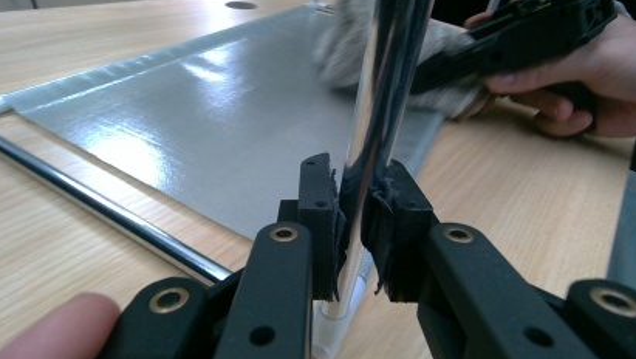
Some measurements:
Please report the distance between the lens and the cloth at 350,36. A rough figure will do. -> ~10 in.
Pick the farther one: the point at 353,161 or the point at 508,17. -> The point at 508,17.
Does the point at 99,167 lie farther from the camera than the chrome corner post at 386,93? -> Yes.
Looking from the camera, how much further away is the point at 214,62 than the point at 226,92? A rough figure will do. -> ~2 in.
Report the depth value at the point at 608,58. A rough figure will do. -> ~8 in.
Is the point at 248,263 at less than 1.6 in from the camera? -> No.
